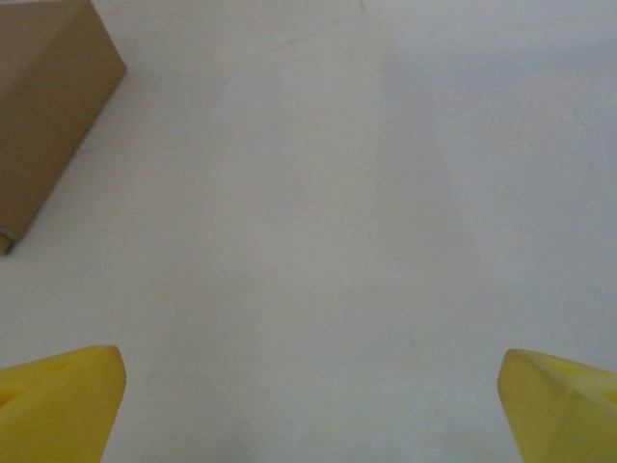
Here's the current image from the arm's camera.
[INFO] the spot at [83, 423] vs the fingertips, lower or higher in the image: Lower.
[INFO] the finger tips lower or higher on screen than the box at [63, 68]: Lower.
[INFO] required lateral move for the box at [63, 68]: Left.
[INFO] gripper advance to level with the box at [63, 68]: 7 inches.
